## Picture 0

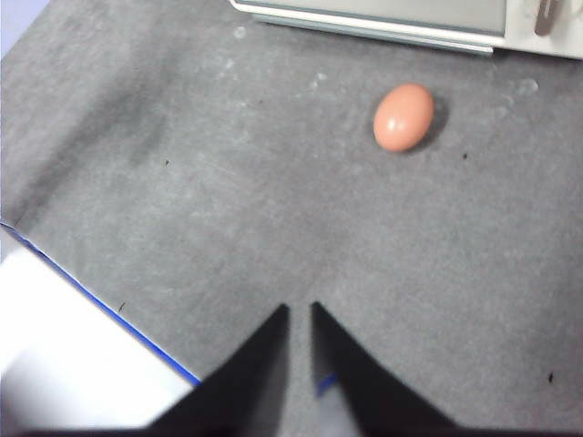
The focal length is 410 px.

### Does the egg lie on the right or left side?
right

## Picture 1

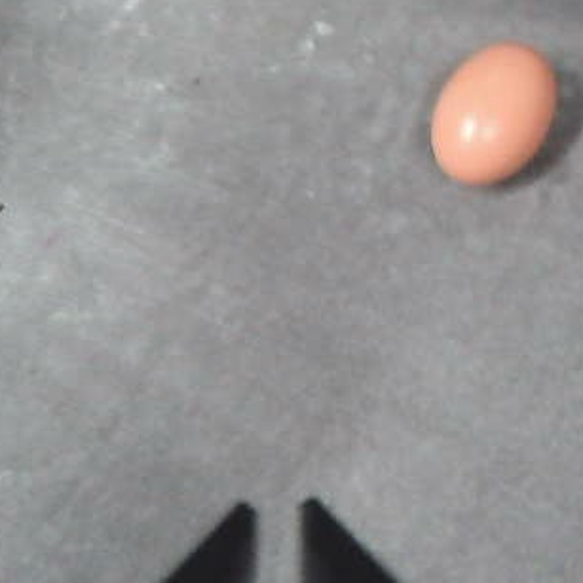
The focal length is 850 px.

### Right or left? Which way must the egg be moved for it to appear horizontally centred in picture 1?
left

